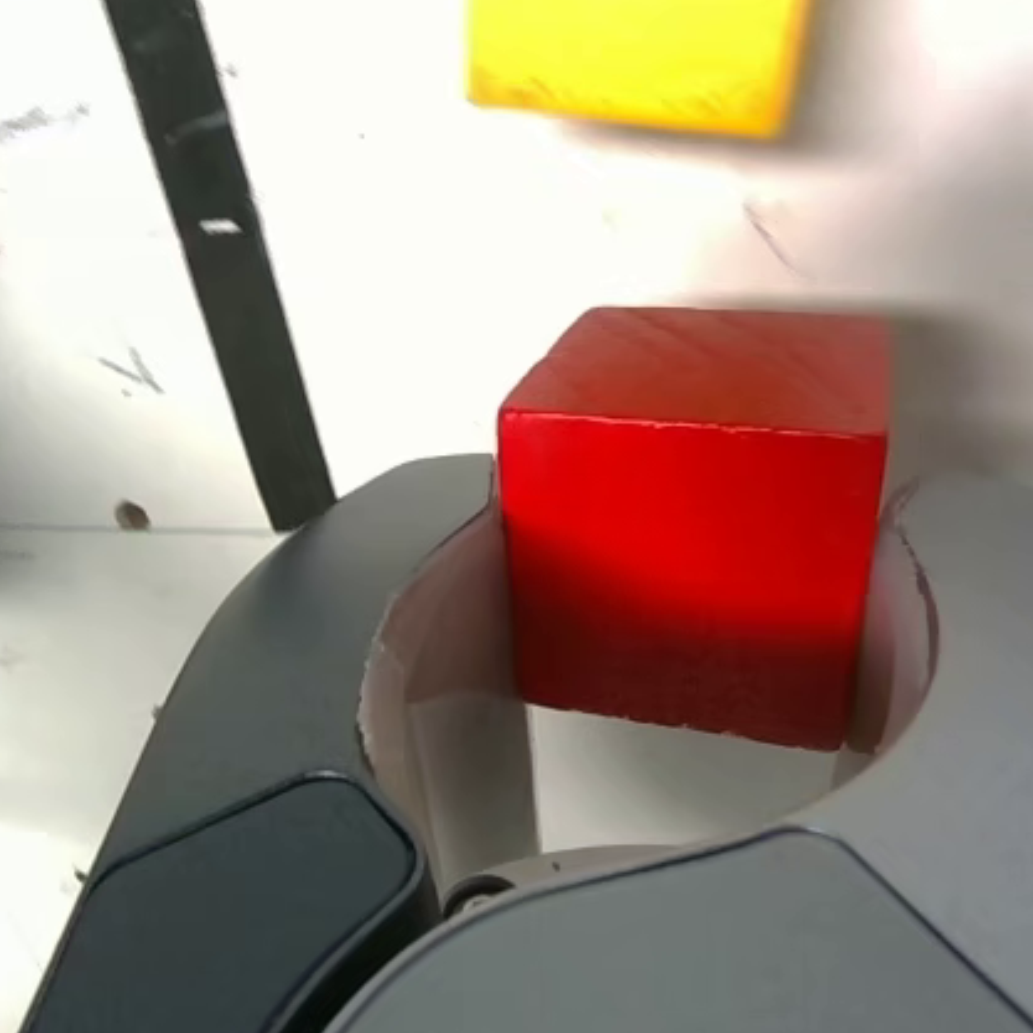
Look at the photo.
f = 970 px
Question: Between the red cube seen at column 697, row 526 and the yellow cube seen at column 640, row 40, how far is it?
Answer: I get 59 mm.

Question: What does the red cube seen at column 697, row 526 measure across?
Answer: 40 mm, roughly.

Question: Say the depth of the red cube seen at column 697, row 526.
Answer: I'd estimate 103 mm.

Question: Quick one: depth of the yellow cube seen at column 640, row 40?
Answer: It's about 113 mm away.

